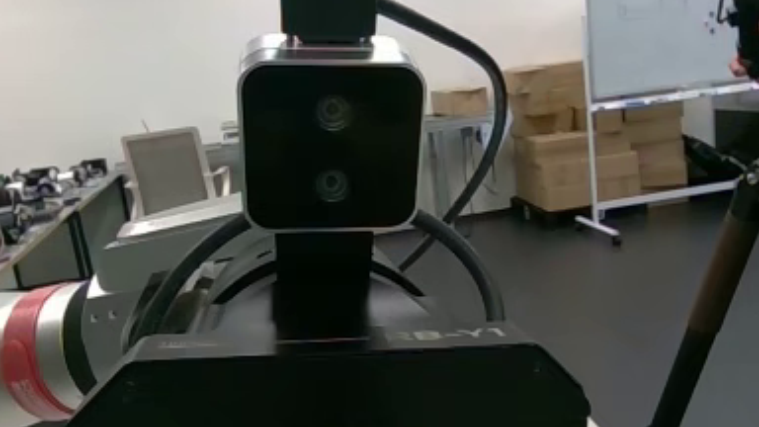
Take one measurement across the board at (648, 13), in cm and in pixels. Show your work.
Real size ≈ 73.8 cm
Edge pixels: (588, 20), (715, 7)
Size in pixels = √((715 − 588)² + (20 − 7)²) = 128 px
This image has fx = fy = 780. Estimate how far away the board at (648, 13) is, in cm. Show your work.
Distance = focal length × real size ÷ size in pixels = 780 × 73.8 ÷ 128 = 449.7 cm
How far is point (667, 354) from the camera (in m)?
2.89
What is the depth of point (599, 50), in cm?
430.0
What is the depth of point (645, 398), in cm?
257.3
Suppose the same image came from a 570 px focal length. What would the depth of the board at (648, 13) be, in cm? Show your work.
Distance = focal length × real size ÷ size in pixels = 570 × 73.8 ÷ 128 = 328.6 cm
